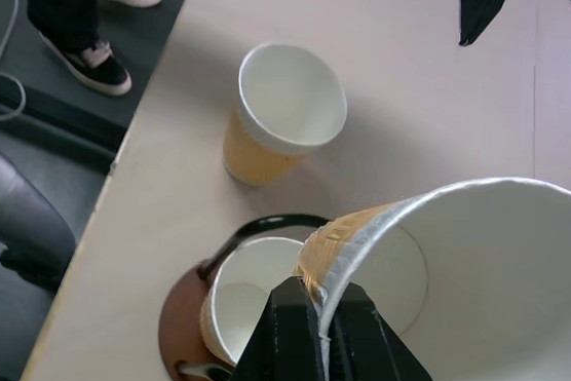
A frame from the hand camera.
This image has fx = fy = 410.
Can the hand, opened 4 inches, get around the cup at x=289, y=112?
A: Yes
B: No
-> A
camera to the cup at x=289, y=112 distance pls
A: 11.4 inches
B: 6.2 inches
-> A
